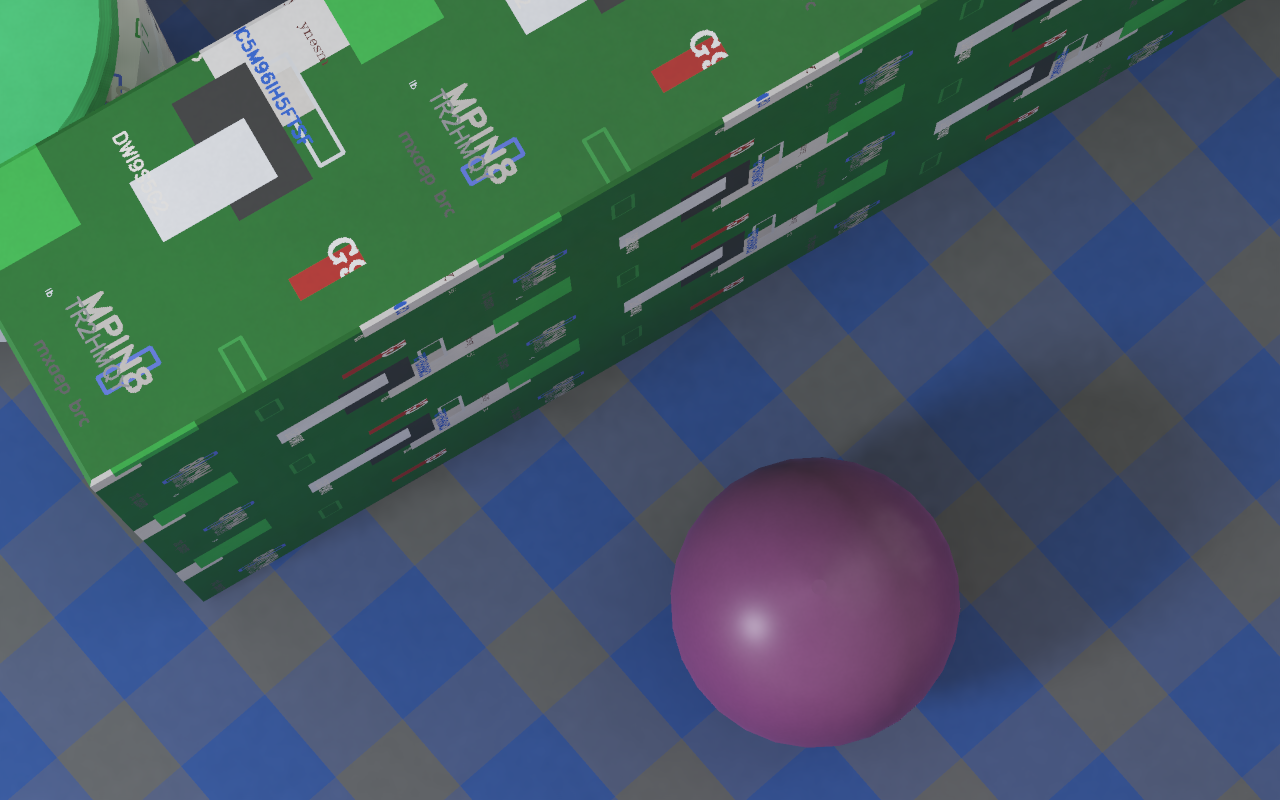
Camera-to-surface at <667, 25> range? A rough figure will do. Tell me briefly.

Close to 78 cm.

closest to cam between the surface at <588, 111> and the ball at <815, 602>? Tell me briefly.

Should be the surface at <588, 111>.

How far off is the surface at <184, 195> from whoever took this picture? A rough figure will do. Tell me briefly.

Roughly 77 cm.

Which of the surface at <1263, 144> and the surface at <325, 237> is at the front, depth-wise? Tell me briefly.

The surface at <325, 237>, by the look of it.

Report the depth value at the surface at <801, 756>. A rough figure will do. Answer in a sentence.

That's 94 cm.

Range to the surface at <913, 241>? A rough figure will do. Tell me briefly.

Estimated at 96 cm.

